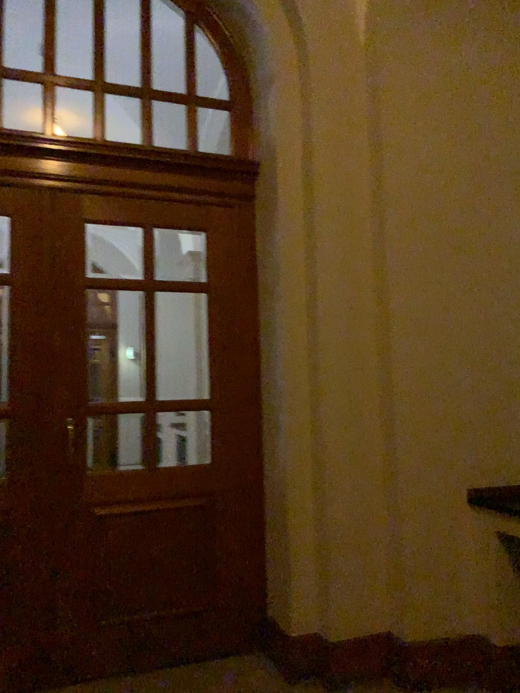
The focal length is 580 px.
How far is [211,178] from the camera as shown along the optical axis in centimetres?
342

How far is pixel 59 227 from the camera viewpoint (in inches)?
124

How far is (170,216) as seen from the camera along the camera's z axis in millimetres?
3385

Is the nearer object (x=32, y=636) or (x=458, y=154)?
(x=32, y=636)

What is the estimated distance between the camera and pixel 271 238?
10.8 ft

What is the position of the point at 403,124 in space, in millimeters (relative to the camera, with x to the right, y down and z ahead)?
(796, -1180, 3172)

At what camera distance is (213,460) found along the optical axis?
3348 mm

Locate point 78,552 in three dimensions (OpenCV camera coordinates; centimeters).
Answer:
(-95, 112, 304)

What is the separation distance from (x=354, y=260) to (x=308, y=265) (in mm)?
251

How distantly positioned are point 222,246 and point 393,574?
205 cm

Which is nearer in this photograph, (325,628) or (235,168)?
(325,628)

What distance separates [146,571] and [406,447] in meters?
1.57

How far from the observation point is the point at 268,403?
331 centimetres

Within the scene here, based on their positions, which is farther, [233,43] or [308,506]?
[233,43]

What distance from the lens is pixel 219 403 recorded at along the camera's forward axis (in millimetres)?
3371

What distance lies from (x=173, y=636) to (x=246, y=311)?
1.86m

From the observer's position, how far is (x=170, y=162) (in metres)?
3.33

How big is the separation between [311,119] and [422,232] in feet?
2.91

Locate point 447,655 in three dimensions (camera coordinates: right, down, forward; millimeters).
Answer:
(930, 1565, 2852)

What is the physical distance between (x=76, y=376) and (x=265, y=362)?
1.05 m

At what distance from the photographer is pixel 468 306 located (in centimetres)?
315
